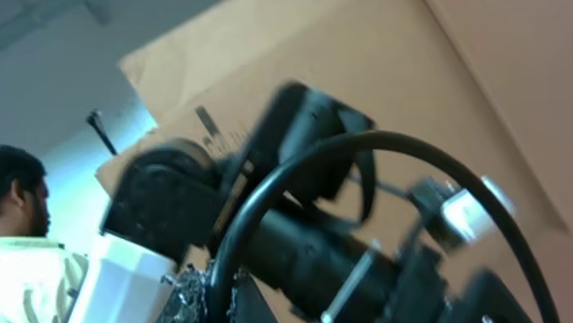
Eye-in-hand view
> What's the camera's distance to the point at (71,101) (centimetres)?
347.9
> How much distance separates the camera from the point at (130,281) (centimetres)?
26.8
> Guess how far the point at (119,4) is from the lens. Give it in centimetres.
350.2
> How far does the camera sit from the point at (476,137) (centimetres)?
104.1
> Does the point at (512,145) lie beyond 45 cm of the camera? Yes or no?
Yes.
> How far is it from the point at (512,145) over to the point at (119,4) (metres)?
3.366
